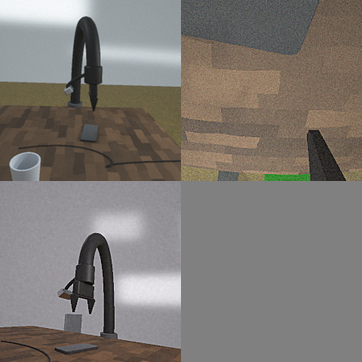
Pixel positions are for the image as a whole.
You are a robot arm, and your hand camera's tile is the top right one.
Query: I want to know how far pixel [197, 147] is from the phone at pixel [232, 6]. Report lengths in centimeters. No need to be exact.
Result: Around 27 centimetres
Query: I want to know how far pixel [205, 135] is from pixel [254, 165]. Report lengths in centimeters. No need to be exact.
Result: Around 13 centimetres
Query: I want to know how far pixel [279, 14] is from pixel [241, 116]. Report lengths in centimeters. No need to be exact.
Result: Around 16 centimetres
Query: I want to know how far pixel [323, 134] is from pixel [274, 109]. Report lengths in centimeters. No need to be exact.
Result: Around 10 centimetres
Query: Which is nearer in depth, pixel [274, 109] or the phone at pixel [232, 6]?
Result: The phone at pixel [232, 6]
